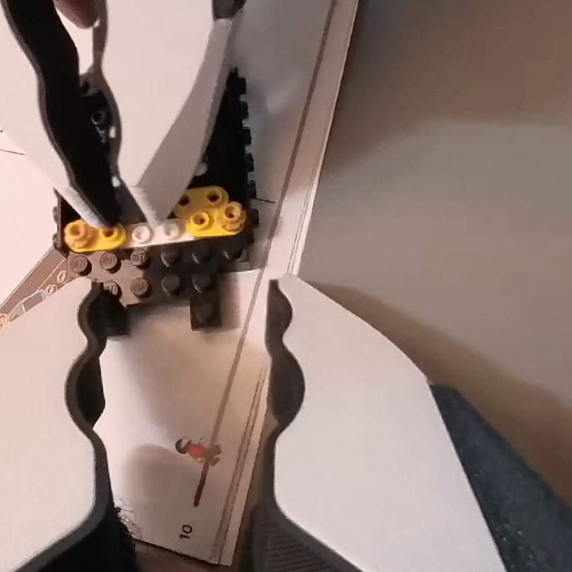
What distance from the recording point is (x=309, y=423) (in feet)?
0.283

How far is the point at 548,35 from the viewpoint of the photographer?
180 mm

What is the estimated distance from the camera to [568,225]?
0.522ft

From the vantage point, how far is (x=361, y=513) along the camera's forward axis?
0.240ft

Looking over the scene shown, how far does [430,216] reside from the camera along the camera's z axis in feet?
0.525

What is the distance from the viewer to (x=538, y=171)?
0.540 ft

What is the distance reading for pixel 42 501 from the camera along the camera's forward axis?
0.068 metres

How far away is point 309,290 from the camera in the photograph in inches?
4.77
